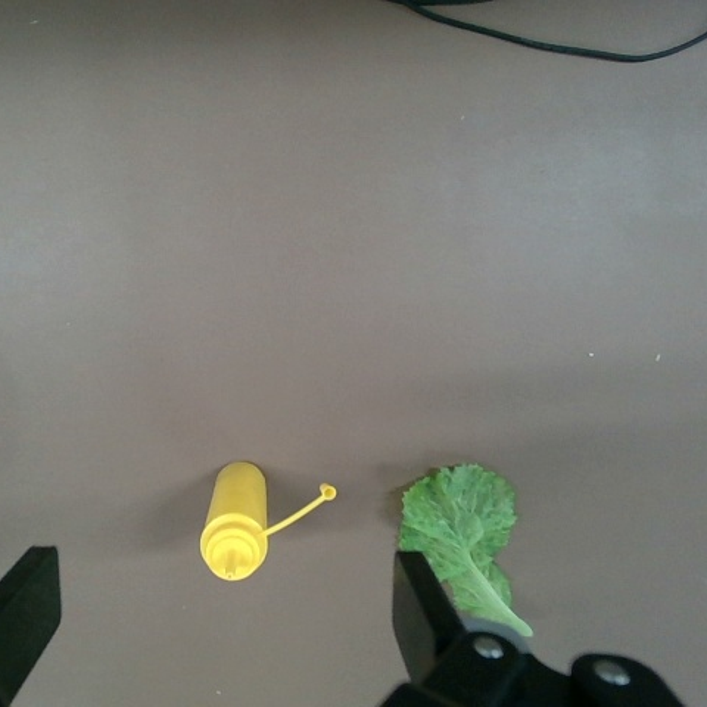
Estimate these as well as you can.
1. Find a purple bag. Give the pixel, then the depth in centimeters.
purple bag not visible
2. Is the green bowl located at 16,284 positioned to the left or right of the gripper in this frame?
not found
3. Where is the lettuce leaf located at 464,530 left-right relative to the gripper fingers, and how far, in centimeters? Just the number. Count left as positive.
-19.5
